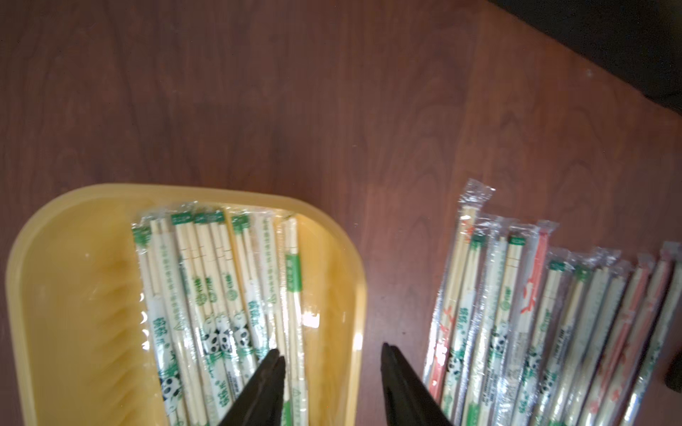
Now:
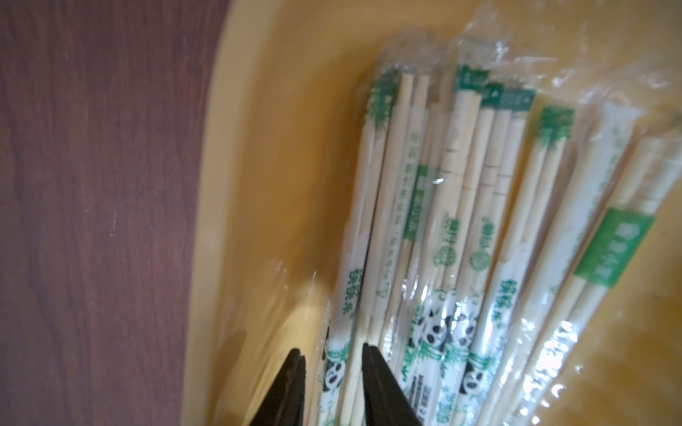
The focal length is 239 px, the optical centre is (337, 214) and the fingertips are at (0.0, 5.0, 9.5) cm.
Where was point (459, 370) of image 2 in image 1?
[251, 361]
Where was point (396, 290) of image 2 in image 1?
[188, 324]
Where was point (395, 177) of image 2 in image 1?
[161, 267]
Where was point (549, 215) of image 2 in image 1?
[256, 264]
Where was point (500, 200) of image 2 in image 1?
[229, 262]
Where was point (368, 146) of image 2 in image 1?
[141, 256]
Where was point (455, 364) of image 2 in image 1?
[246, 358]
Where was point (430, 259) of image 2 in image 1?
[194, 302]
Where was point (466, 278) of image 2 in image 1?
[229, 306]
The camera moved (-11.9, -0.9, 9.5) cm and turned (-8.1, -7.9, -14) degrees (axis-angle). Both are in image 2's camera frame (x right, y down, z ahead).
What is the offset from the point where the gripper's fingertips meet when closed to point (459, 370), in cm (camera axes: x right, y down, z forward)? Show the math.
Match in image 1: (251, 361)
Lens distortion: small
Without the rotation = (251, 361) rotated by (8.1, 7.9, 14) degrees = (265, 295)
Disparity in x = 265 - 459 = -194 px
Pixels from centre = 265 - 337 = -72 px
Depth = (focal length × move right - pixels from centre × move ahead) / disparity = (239 × (-11.9) - (-72) × 9.5) / (-194) = (-2844.1 - (-684)) / (-194) = -2160.1 / (-194) = 11.1 cm
Right of the camera ≈ 5.7 cm
Down from the camera ≈ 6.8 cm
Offset = (right, down, depth) - fingertips = (5.7, 6.8, 11.1) - (0.0, 5.0, 9.5) = (5.7, 1.8, 1.6) cm
Between the fingers? no
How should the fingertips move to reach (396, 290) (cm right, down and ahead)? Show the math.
Match in image 1: (188, 324)
Lens distortion: small
Without the rotation = (188, 324) rotated by (8.1, 7.9, 14) degrees = (220, 249)
Disparity in x = 220 - 396 = -176 px
Pixels from centre = 220 - 337 = -117 px
Depth = (focal length × move right - pixels from centre × move ahead) / disparity = (239 × (-11.9) - (-117) × 9.5) / (-176) = (-2844.1 - (-1111.5)) / (-176) = -1732.6 / (-176) = 9.8 cm
Right of the camera ≈ 2.4 cm
Down from the camera ≈ 2.9 cm
Offset = (right, down, depth) - fingertips = (2.4, 2.9, 9.8) - (0.0, 5.0, 9.5) = (2.4, -2.1, 0.3) cm
Between the fingers? maybe
